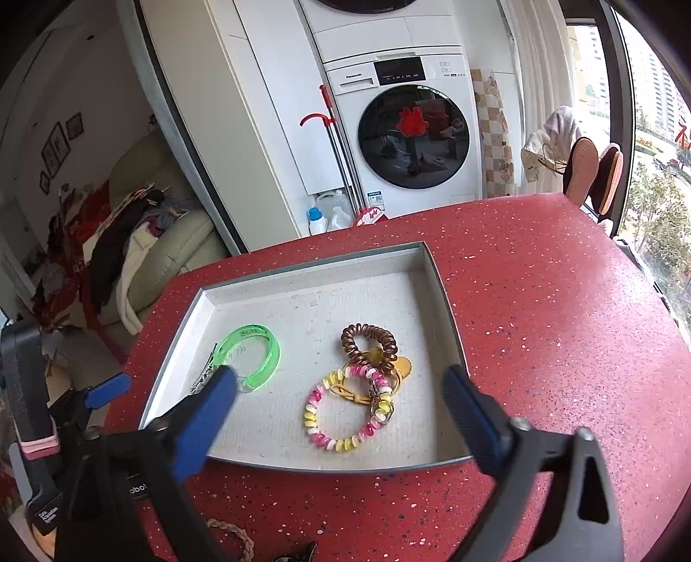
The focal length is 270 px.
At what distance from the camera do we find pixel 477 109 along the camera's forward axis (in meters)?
0.856

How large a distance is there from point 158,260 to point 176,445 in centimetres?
95.2

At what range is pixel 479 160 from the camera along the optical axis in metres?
0.987

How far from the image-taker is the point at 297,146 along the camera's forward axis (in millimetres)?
1076

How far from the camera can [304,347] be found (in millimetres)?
251

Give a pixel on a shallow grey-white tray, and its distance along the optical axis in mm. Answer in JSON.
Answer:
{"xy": [445, 303], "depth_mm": 202}

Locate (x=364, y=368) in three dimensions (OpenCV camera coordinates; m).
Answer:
(0.020, 0.055, 0.196)

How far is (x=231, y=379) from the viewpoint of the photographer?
0.102m

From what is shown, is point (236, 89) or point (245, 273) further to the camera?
point (236, 89)

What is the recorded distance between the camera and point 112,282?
2.706 ft

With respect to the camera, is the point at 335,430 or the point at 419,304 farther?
the point at 419,304

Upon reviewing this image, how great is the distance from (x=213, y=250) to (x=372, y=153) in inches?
32.12

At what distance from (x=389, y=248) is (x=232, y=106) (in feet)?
2.726

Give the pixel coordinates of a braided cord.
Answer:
[236,536]

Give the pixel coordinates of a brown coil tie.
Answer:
[367,342]

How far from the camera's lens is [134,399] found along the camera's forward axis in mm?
267

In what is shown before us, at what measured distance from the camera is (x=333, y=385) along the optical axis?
0.207m

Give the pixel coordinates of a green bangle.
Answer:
(264, 355)

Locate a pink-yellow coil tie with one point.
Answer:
(346, 415)

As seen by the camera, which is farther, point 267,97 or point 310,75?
point 267,97

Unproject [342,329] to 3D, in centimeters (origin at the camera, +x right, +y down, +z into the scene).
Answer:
(0.4, 3.2, 25.5)

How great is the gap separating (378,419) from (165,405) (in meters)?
0.226
